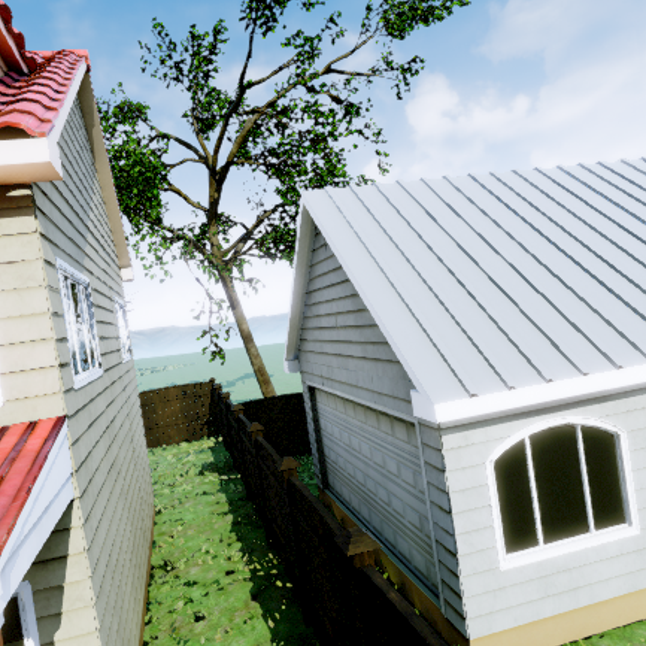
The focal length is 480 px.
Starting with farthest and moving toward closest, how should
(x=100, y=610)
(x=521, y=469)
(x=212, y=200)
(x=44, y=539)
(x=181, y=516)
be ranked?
(x=212, y=200) → (x=181, y=516) → (x=521, y=469) → (x=100, y=610) → (x=44, y=539)

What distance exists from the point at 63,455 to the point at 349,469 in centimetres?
639

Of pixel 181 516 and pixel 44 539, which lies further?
pixel 181 516

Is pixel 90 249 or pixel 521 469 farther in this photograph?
pixel 90 249

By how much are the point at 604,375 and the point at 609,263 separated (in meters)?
2.41

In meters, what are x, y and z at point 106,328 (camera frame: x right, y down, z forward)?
(-3.67, 0.10, 7.65)

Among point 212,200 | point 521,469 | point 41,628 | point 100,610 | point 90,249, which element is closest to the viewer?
point 41,628

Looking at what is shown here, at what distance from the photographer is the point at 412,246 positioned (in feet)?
24.5

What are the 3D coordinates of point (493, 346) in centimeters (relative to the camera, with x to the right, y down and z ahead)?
(197, 29, 600)

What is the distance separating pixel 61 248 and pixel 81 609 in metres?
3.65

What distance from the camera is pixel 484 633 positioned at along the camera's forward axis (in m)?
5.88

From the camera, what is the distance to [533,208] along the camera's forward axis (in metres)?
8.74

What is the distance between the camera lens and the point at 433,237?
25.3ft

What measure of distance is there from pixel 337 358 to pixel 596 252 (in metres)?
4.29

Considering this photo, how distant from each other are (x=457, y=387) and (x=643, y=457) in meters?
3.03

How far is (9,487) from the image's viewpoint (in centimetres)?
298

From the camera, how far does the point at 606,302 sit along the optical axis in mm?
6905

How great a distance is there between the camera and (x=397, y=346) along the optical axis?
5828 mm

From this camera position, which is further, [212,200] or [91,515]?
[212,200]

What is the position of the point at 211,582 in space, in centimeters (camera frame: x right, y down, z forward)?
(-204, 465, 831)

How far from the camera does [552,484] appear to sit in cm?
630

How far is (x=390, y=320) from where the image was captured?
6.16 metres

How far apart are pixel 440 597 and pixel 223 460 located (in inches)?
430
